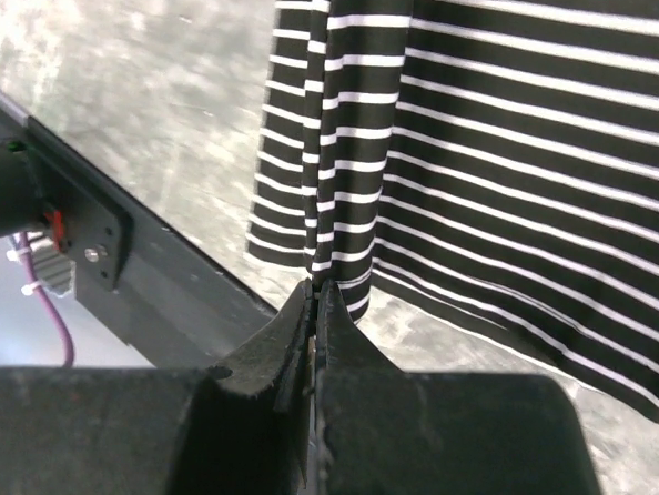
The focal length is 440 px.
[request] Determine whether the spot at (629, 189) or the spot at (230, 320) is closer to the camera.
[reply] the spot at (629, 189)
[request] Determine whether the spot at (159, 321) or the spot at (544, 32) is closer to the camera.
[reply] the spot at (544, 32)
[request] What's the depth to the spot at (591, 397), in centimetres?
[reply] 17.1 cm
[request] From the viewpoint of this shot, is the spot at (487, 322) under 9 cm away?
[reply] no
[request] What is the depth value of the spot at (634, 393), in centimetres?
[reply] 16.0 cm
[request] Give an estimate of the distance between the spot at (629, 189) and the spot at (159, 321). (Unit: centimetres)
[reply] 28.4 cm
